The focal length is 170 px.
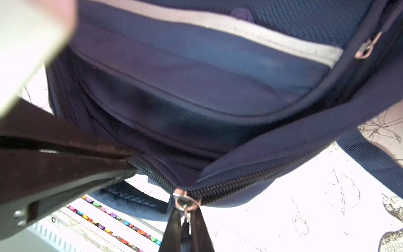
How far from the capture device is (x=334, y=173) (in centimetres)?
21.3

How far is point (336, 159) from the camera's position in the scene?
210 mm

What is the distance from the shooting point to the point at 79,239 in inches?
11.22

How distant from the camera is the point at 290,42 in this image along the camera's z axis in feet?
0.291

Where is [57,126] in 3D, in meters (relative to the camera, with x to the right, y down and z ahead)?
(-0.078, 0.000, 0.087)

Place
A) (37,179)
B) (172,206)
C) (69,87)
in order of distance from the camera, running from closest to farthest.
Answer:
(37,179)
(172,206)
(69,87)

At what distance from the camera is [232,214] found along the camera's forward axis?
9.34 inches

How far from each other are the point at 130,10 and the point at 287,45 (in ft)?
0.326

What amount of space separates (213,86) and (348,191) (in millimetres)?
211

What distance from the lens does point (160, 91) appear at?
0.104 m

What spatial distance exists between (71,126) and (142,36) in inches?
2.67

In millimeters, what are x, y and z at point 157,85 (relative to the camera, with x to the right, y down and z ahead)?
(-28, -24, 104)

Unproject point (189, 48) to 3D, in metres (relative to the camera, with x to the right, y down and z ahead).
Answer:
(-0.007, -0.043, 0.102)

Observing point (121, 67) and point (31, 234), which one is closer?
point (121, 67)

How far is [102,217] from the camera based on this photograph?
273mm

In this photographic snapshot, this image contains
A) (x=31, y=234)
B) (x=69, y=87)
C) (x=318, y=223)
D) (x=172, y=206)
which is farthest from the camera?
(x=31, y=234)

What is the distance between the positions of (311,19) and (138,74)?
97 mm

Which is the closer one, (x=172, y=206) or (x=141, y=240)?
(x=172, y=206)

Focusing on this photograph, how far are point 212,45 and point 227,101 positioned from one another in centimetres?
3.0

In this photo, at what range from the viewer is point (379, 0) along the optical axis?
87 mm

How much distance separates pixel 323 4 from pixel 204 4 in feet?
0.190

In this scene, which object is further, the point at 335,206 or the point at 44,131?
the point at 335,206

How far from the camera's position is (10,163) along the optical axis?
0.204ft
